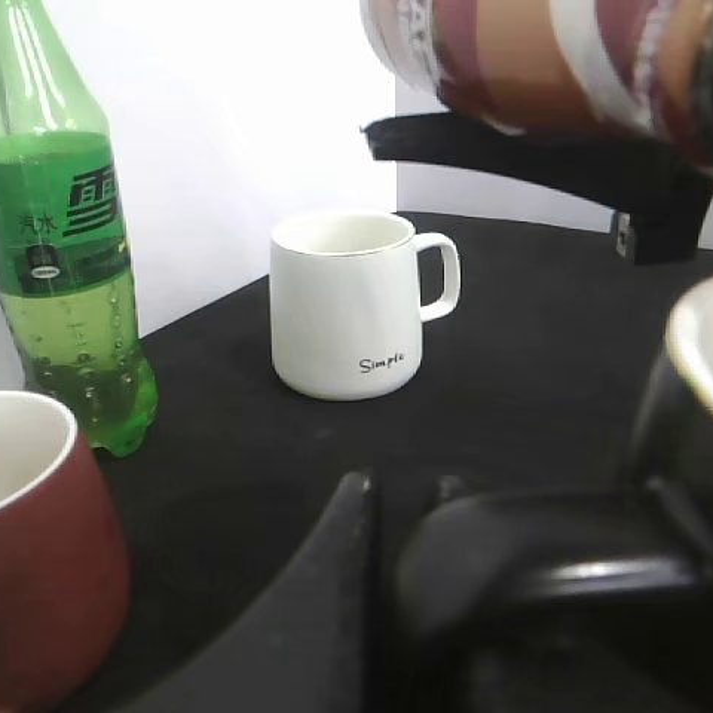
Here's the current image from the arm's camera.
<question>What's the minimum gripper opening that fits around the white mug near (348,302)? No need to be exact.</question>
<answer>Approximately 12 cm</answer>
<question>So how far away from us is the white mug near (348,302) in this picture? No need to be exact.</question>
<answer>Approximately 38 cm</answer>
